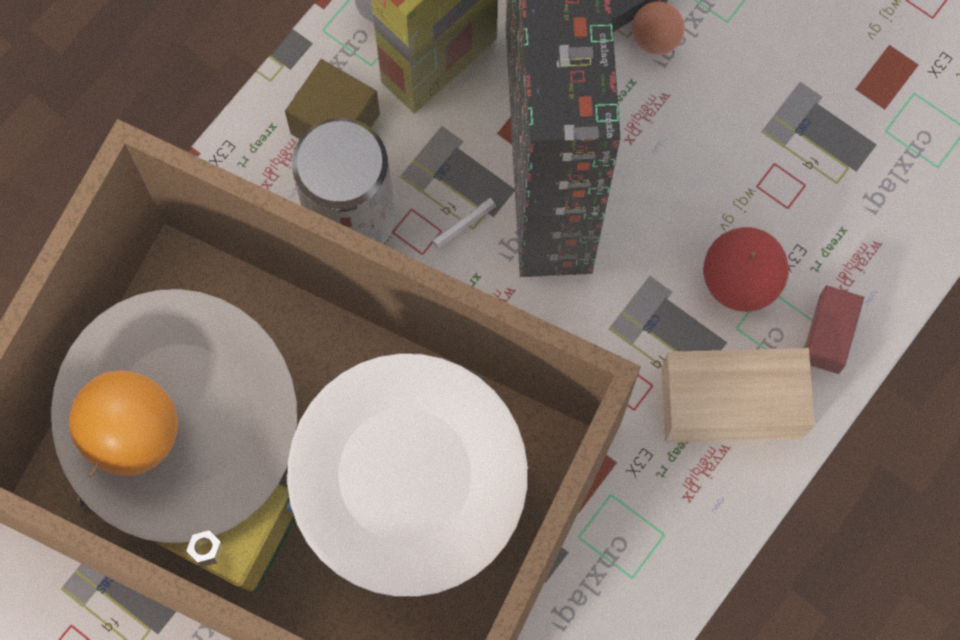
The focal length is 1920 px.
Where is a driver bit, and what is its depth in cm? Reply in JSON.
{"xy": [464, 223], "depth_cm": 141.6}
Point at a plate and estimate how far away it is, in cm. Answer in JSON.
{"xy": [407, 475], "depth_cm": 124.2}
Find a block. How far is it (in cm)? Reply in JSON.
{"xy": [833, 328], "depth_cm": 137.2}
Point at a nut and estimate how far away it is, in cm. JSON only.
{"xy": [199, 542], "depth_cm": 125.0}
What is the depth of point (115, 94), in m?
2.206
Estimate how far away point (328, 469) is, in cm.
123.0
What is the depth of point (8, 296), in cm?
214.1
